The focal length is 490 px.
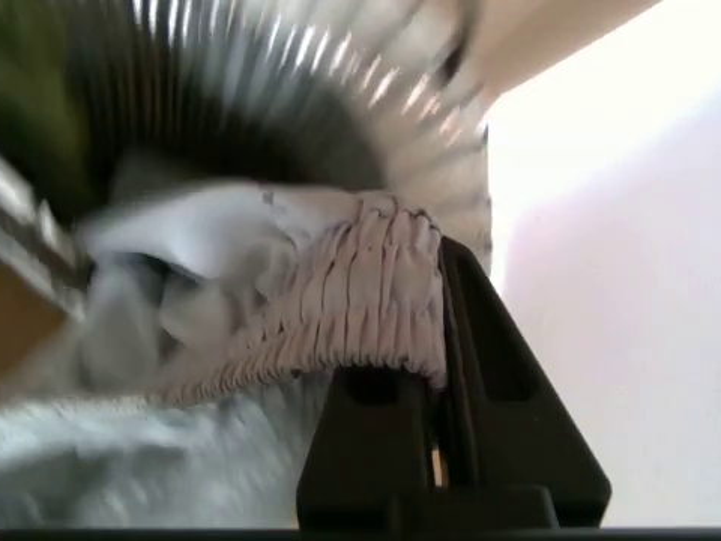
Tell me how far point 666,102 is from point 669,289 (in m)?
0.282

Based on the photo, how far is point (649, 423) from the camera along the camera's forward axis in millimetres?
644

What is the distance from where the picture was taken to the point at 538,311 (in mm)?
806

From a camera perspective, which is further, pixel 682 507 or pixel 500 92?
pixel 500 92

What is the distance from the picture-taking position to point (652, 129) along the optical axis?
27.75 inches

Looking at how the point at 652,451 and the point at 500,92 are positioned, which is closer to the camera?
the point at 652,451

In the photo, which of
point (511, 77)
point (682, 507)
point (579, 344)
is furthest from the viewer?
point (511, 77)

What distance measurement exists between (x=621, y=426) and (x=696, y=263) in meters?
0.249

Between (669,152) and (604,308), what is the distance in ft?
0.798

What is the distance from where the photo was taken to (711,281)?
60.3cm

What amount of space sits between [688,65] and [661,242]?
260 millimetres

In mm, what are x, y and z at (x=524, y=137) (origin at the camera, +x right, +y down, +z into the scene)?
(306, -245, 888)

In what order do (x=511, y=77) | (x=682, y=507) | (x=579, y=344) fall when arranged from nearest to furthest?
1. (x=682, y=507)
2. (x=579, y=344)
3. (x=511, y=77)

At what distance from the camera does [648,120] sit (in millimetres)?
714

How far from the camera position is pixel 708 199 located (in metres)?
0.621

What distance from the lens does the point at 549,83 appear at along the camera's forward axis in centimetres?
87.7

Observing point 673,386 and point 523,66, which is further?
point 523,66

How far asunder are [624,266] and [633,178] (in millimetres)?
136

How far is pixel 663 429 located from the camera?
2.063 ft

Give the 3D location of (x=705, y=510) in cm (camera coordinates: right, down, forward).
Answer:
(43.1, 30.0, 58.0)

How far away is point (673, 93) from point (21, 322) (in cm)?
94.5

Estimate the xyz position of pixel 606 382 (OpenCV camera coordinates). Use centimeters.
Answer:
(36.5, 16.6, 70.2)

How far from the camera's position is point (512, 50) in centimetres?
83.9
